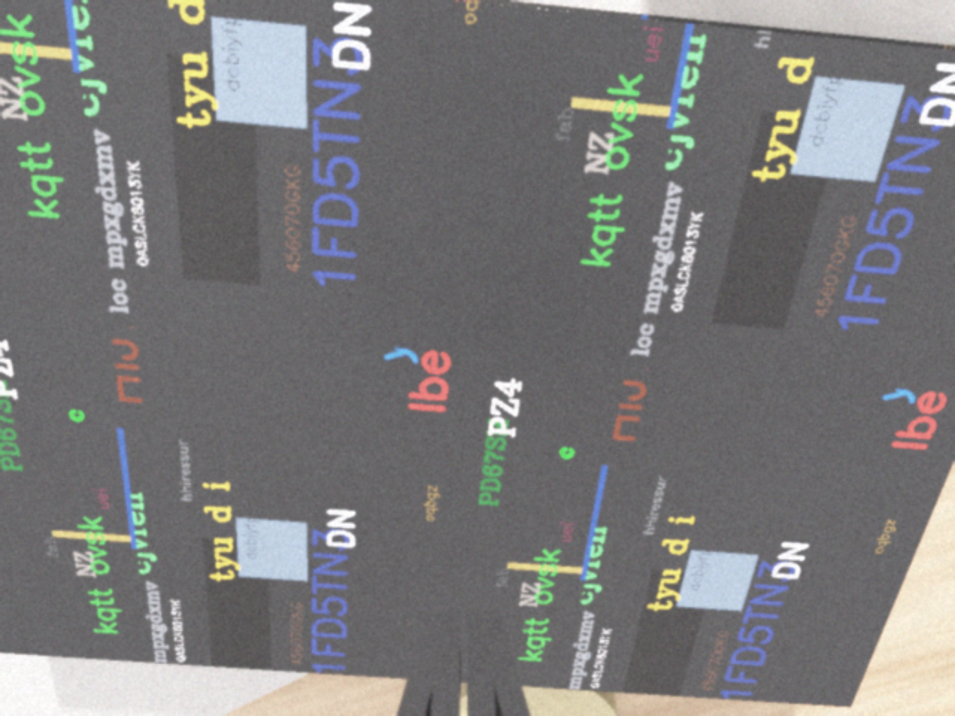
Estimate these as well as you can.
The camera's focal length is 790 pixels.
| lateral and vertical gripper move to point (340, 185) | Left 1.9 cm; up 4.2 cm |
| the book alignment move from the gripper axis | Right 0.1 cm; up 1.6 cm |
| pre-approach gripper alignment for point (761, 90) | Right 4.5 cm; up 5.6 cm |
